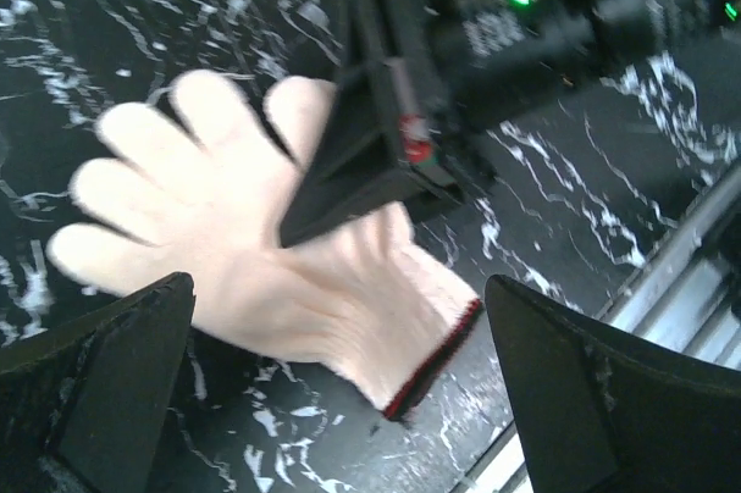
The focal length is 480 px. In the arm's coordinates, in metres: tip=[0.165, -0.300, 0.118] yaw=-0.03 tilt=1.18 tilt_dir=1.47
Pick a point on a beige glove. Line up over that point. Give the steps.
Beige glove: pixel (357, 300)
Where the gripper would land: (308, 319)
Offset right in the image ≈ 0.023 m
Offset up in the image ≈ 0.008 m
Image right, in the arm's axes = (cos(yaw), sin(yaw)) = (cos(-0.03), sin(-0.03)) = (1.000, -0.030)
Image up, in the arm's axes = (-sin(yaw), cos(yaw)) = (0.030, 1.000)
Move = offset right × image right + offset up × image up = 0.023 × (1.000, -0.030) + 0.008 × (0.030, 1.000) = (0.023, 0.007) m
New position = tip + move = (0.165, -0.300) + (0.023, 0.007) = (0.188, -0.293) m
Length of the move = √(0.023² + 0.007²) = 0.024 m
Lined up before the move (within 0.02 m)? 0.024 ≥ 0.02, so no
